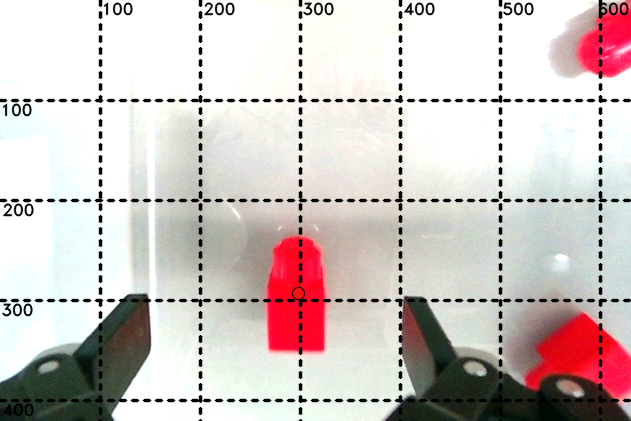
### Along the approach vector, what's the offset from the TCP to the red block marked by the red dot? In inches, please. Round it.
2 inches or so.

